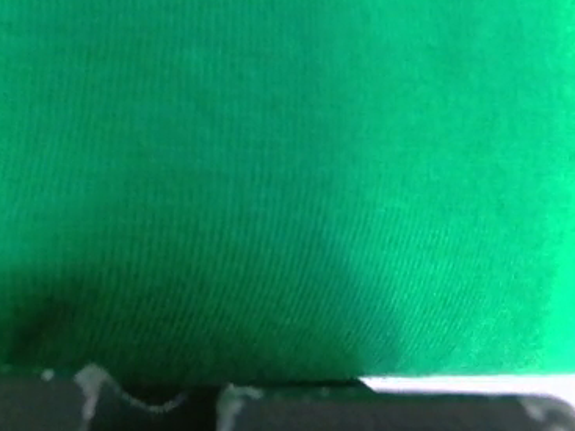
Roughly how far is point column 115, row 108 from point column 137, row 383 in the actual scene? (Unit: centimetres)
Around 3.2 centimetres.
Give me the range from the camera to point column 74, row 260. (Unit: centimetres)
Around 6.6 centimetres.
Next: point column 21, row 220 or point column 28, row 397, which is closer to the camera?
Point column 28, row 397.
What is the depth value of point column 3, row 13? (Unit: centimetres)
Around 6.4 centimetres.
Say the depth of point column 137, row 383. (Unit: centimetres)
Around 7.2 centimetres.
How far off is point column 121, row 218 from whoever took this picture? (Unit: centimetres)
Around 6.7 centimetres.
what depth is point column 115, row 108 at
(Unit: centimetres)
Around 6.7 centimetres.
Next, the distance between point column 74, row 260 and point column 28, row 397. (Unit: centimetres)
Around 3.4 centimetres.
